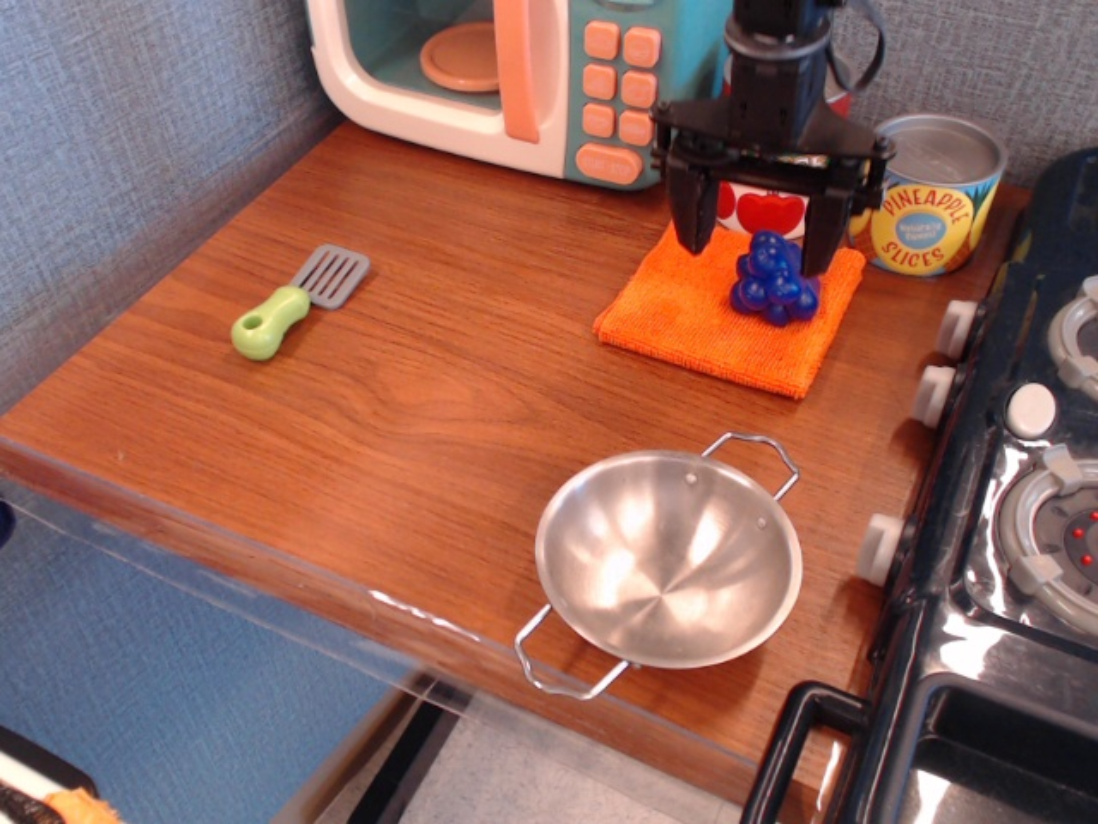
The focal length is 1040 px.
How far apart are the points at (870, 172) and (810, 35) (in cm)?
6.4
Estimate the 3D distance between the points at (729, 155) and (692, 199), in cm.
2.5
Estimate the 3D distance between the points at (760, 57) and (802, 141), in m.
0.048
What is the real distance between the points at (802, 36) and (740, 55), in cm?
2.3
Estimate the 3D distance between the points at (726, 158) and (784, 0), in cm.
8.4
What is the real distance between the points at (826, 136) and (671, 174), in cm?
6.6
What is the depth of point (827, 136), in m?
0.423
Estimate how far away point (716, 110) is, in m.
0.442
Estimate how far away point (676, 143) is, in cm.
45.0
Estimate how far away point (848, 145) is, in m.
0.418
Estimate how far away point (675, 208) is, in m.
0.465
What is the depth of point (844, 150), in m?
0.416
